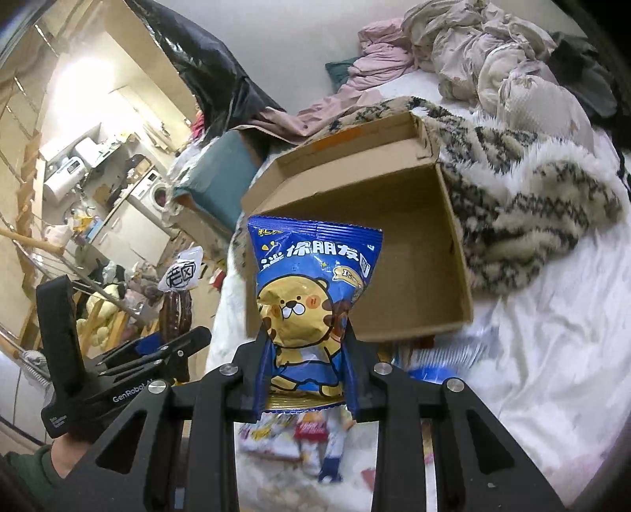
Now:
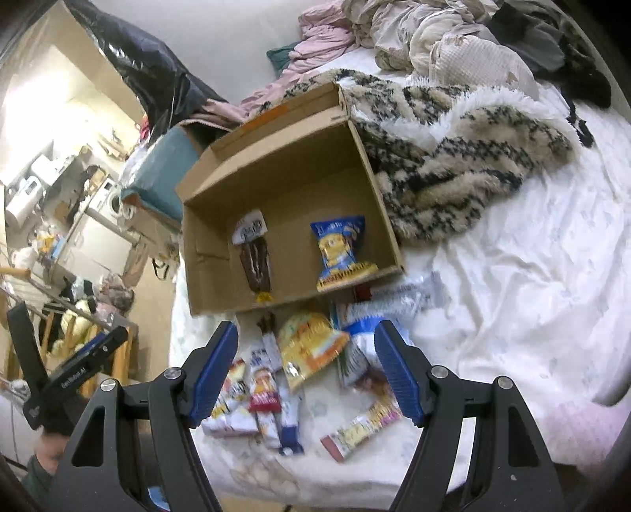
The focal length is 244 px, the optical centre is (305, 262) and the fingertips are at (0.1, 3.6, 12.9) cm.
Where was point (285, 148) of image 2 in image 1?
[368, 181]
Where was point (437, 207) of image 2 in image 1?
[504, 262]
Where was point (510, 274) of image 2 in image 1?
[557, 334]
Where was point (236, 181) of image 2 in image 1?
[308, 204]
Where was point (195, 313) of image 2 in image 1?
[251, 331]
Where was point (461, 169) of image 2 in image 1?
[530, 226]
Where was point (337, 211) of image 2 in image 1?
[407, 252]
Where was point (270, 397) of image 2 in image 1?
[319, 427]
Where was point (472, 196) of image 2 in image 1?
[536, 255]
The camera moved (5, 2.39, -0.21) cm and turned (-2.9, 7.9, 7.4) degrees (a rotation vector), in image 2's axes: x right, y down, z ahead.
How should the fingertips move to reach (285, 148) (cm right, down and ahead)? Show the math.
In image 1: (368, 181)
Lens distortion: too large to triangulate
Depth by eye ≈ 28.2 cm
Right of the camera ≈ -2.5 cm
Down from the camera ≈ -14.3 cm
From the fingertips = (right, down, depth) − fingertips = (-2.5, -14.3, 28.2) − (0.1, 3.6, 12.9) = (-2.6, -17.9, 15.3) cm
Would the fingertips close on that exact spot? no
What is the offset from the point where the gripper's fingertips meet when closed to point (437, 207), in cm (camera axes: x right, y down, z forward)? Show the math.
In image 1: (504, 262)
Lens distortion: noticeable, but triangulation still works here
Without the rotation = (504, 262) rotated by (2.9, -7.9, -7.4) degrees = (452, 229)
Disparity in y = 229 − 207 = 22 px
Pixels from centre = 229 − 262 = -33 px
Depth = (focal length × move down − pixels from centre × move ahead) ÷ disparity = (244 × 2.39 − (-33) × (-0.21)) ÷ 22 = (583.16 − 6.93) ÷ 22 = 576.23 ÷ 22 = 26.2 cm
Right of the camera ≈ 16.1 cm
Down from the camera ≈ -6.7 cm
From the fingertips = (right, down, depth) − fingertips = (16.1, -6.7, 26.2) − (0.1, 3.6, 12.9) = (16.0, -10.3, 13.3) cm
Would the fingertips close on that exact spot? no
